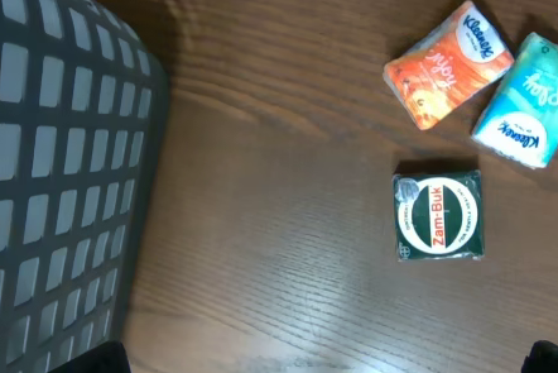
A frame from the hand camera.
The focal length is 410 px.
[request] How long is the orange Kleenex tissue pack at pixel [461, 57] physically? (Unit: inches)
[reply] 2.9
[request] is the small green Zam-Buk box at pixel [438, 200] thinner than 1.7 inches across
Reply YES or NO.
[reply] NO
[request] Find the true width of the orange Kleenex tissue pack at pixel [461, 57]. (Unit: inches)
[reply] 2.0
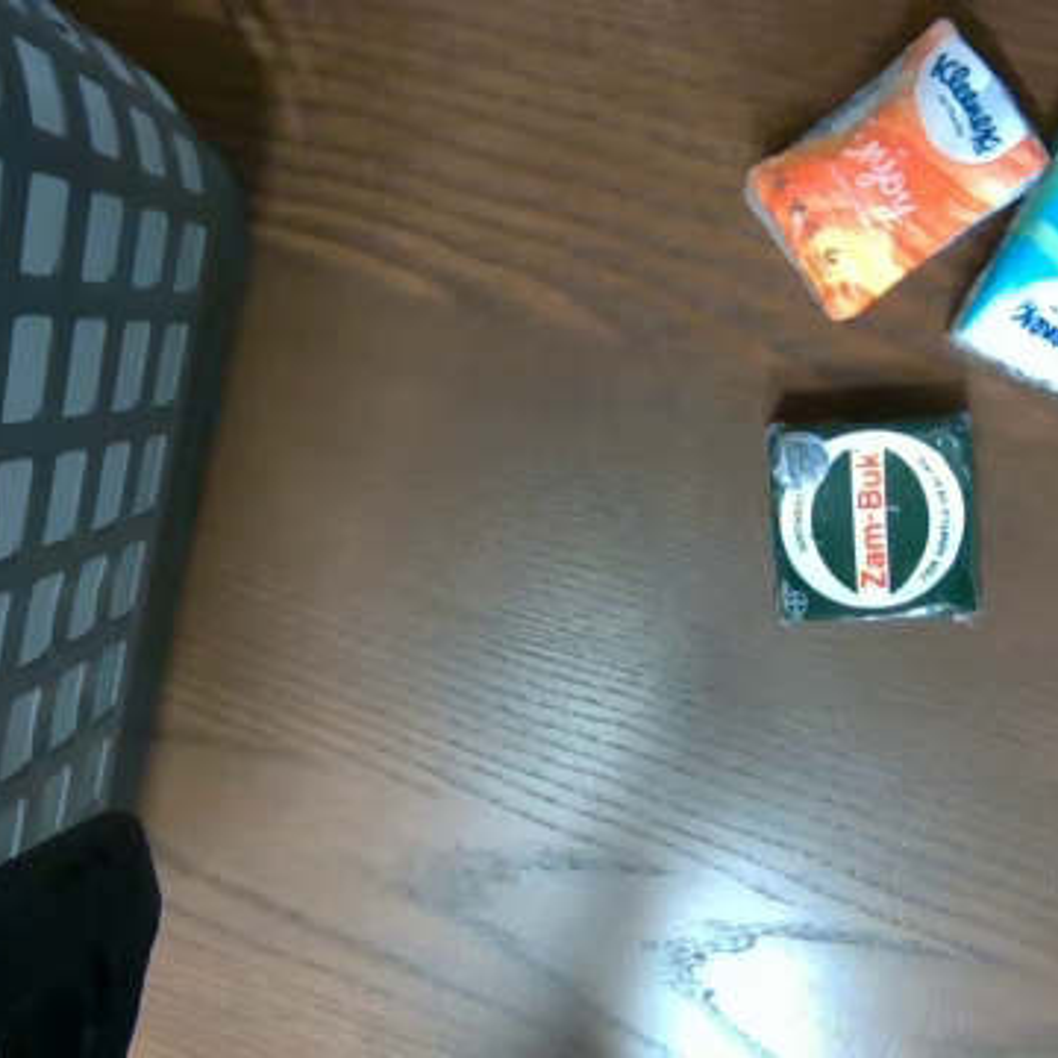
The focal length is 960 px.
[request] How long is the orange Kleenex pack at pixel [927, 151] physically? (Unit: inches)
[reply] 2.9
[request] is the orange Kleenex pack at pixel [927, 151] thinner than 0.9 inches across
Reply YES or NO.
[reply] NO
[request] Find the true width of the green Zam-Buk box at pixel [874, 483]. (Unit: inches)
[reply] 2.4
